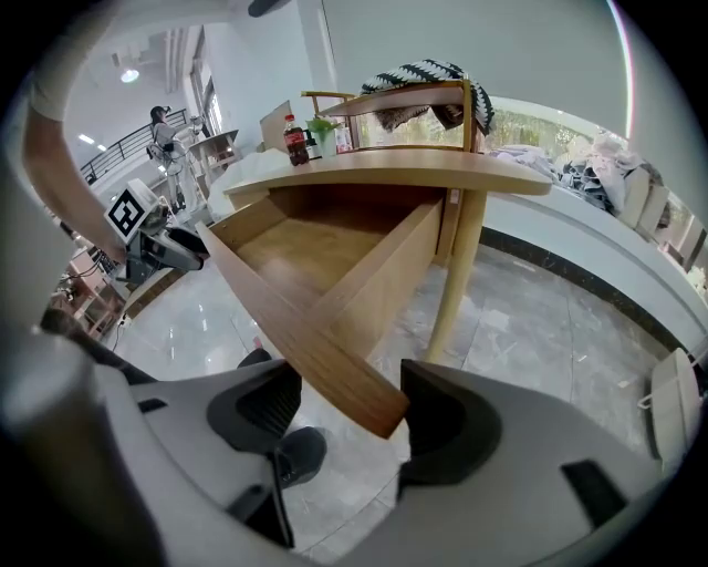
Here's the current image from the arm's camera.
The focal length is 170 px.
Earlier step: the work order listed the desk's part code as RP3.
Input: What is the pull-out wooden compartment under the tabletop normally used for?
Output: Storing small items
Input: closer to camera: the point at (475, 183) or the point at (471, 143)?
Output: Pretty sure it's the point at (475, 183).
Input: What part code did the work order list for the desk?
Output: RP3
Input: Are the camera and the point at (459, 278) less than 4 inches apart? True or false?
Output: false
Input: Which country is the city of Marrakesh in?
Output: Morocco
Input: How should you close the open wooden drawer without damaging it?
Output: Push its front panel slowly and straight in, keeping it level so it doesn't jam.
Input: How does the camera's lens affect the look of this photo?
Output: The wide fisheye lens bends straight lines into curves and leaves the corners dark.
